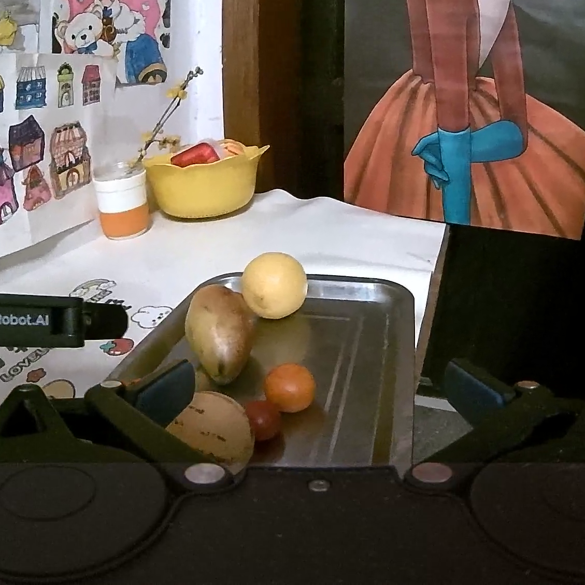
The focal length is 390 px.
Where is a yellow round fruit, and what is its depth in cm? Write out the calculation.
Location: (273, 284)
Edge pixels: (274, 252), (274, 319)
Size in pixels = 319 - 252 = 67 px
True size ≈ 5.5 cm
Distance from the camera = focal length × true size / size in pixels = 390 × 5.5 / 67 = 32.0 cm
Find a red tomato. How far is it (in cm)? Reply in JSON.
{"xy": [264, 417], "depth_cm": 20.3}
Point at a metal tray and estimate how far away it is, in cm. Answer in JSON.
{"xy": [354, 333], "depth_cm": 31.1}
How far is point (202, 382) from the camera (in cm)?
25.6
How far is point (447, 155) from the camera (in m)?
0.805
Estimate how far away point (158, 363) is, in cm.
27.3
